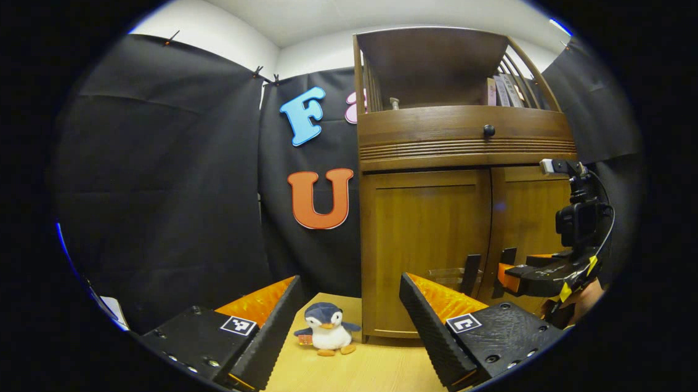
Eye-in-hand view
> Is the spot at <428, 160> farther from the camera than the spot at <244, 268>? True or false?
false
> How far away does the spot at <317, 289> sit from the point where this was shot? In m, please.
roughly 0.881 m
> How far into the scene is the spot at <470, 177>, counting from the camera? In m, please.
roughly 0.320 m
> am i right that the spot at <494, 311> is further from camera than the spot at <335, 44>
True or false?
false
